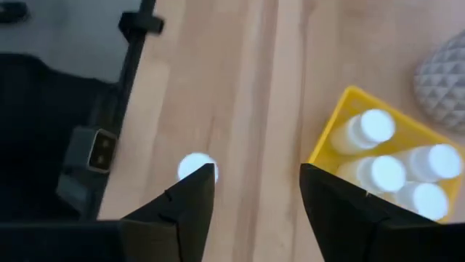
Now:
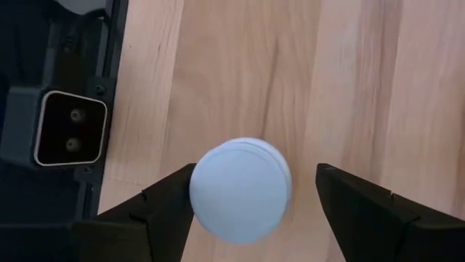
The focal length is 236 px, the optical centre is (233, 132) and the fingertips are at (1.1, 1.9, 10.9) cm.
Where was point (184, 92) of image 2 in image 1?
[163, 138]
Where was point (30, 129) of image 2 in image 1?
[88, 149]
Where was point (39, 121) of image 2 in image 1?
[92, 145]
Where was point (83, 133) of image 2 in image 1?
[105, 154]
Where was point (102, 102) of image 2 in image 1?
[115, 138]
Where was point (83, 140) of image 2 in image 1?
[104, 158]
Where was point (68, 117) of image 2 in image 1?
[102, 144]
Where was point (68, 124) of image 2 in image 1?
[101, 148]
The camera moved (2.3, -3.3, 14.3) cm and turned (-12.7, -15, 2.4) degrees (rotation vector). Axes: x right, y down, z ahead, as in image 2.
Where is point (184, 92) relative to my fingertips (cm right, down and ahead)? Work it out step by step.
Same point in image 1: (163, 138)
Lens distortion: small
Corrected for the turn = (163, 138) rotated by (12.7, 15, -2.4) degrees = (226, 87)
Parallax in x = 226 − 184 = 42 px
Pixels from centre = 226 − 233 = -7 px
Depth = (focal length × move right − pixels from centre × move ahead) ÷ parallax = (236 × 2.3 − (-7) × 14.3) ÷ 42 = (542.8 − (-100.1)) ÷ 42 = 642.9 ÷ 42 = 15.3 cm
Right of the camera = (x − centre x) × depth ÷ focal length = (184 − 233) × 15.3 ÷ 236 = -3.2 cm
Down from the camera = (y − centre y) × depth ÷ focal length = (92 − 132) × 15.3 ÷ 236 = -2.6 cm
From the fingertips = (right, down, depth) − fingertips = (-3.2, -2.6, 15.3) − (1.1, 1.9, 10.9) = (-4.3, -4.5, 4.4) cm
Between the fingers? no
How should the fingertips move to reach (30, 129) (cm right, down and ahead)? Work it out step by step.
Same point in image 1: (88, 149)
Lens distortion: small
Corrected for the turn = (88, 149) rotated by (12.7, 15, -2.4) degrees = (162, 101)
Parallax in x = 162 − 30 = 132 px
Pixels from centre = 162 − 233 = -71 px
Depth = (focal length × move right − pixels from centre × move ahead) ÷ parallax = (236 × 2.3 − (-71) × 14.3) ÷ 132 = (542.8 − (-1015.3)) ÷ 132 = 1558.1 ÷ 132 = 11.8 cm
Right of the camera ≈ -10.3 cm
Down from the camera ≈ -0.1 cm
From the fingertips = (right, down, depth) − fingertips = (-10.3, -0.1, 11.8) − (1.1, 1.9, 10.9) = (-11.4, -2.0, 0.9) cm
Between the fingers? no
